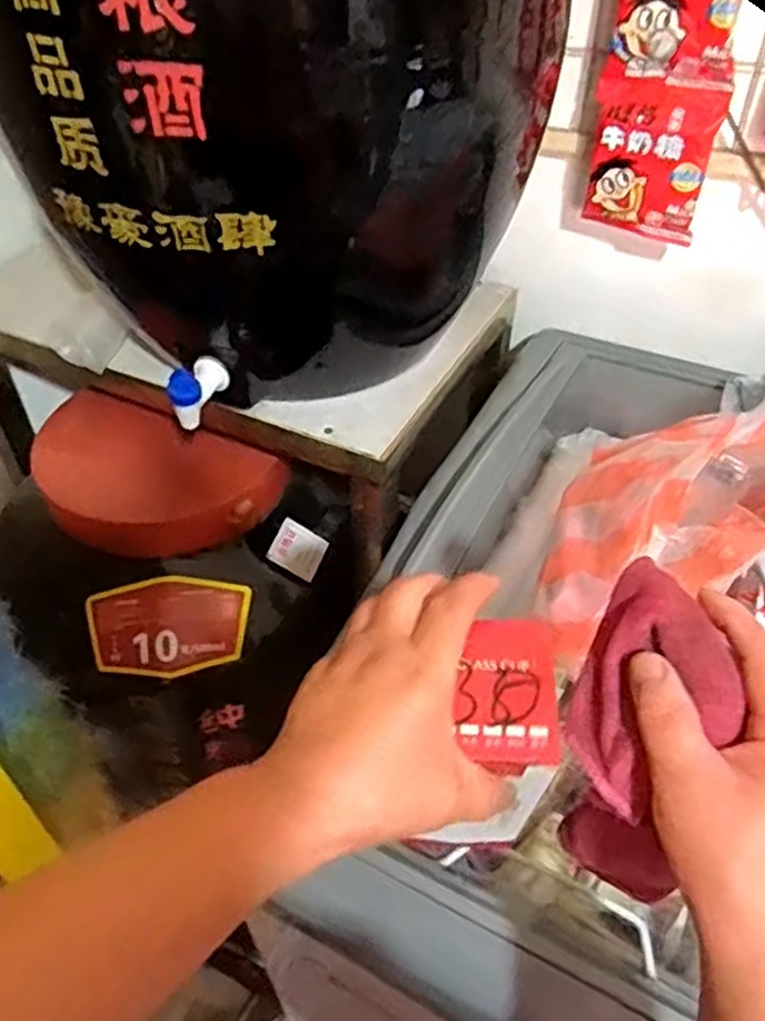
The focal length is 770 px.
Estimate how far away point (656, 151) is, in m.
0.658
